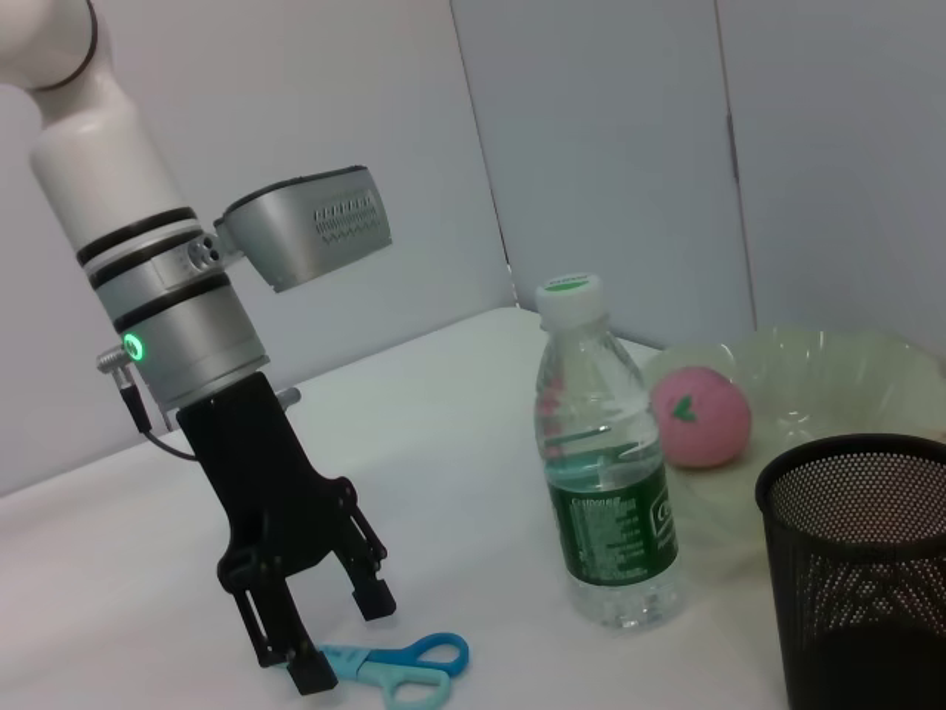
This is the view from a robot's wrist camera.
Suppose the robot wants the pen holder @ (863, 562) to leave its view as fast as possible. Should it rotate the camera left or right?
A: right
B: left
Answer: B
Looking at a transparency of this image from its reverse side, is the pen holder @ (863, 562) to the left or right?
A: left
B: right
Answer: A
